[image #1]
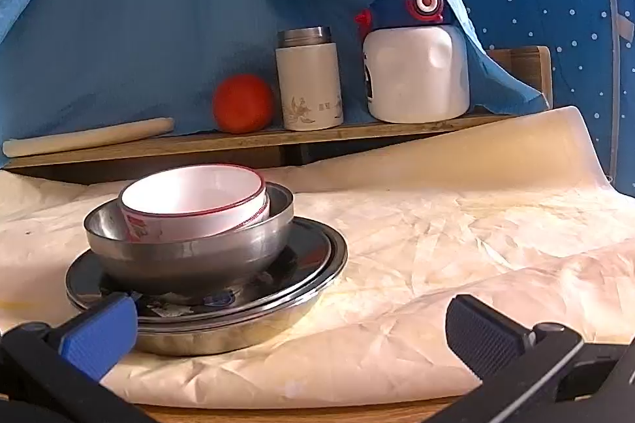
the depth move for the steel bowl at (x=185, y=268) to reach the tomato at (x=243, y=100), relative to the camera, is farther
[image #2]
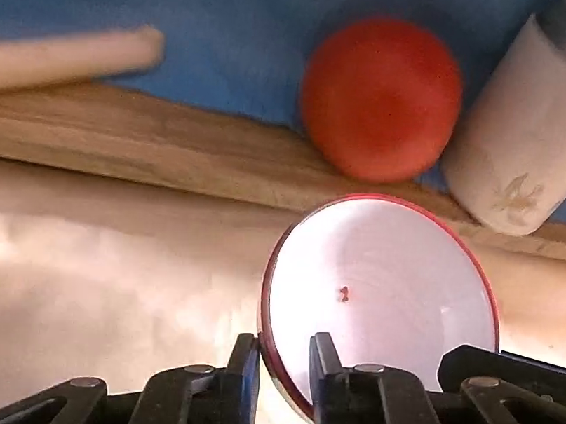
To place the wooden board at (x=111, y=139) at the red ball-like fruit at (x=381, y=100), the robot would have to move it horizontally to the right in the image.
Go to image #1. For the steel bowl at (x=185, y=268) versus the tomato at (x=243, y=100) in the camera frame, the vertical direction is down.
